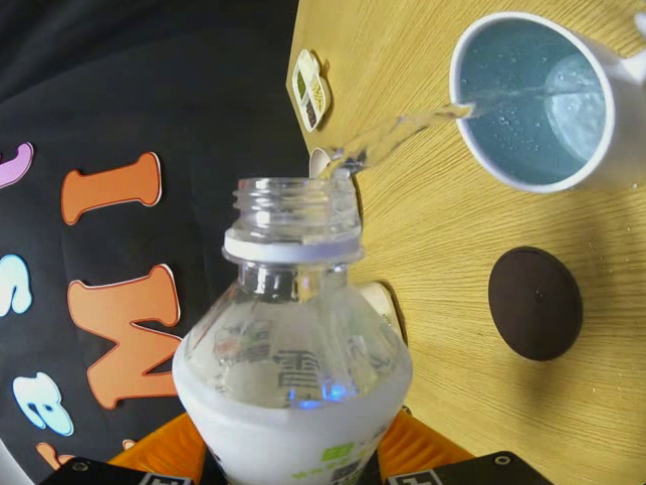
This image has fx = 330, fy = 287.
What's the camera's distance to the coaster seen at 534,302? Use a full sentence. The distance between the lens and the coaster seen at 534,302 is 26.0 centimeters.
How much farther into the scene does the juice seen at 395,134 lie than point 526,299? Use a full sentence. In this image, the juice seen at 395,134 is behind point 526,299 by roughly 15.6 centimeters.
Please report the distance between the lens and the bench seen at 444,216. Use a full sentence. The z-distance from the camera to the bench seen at 444,216 is 38.0 centimeters.
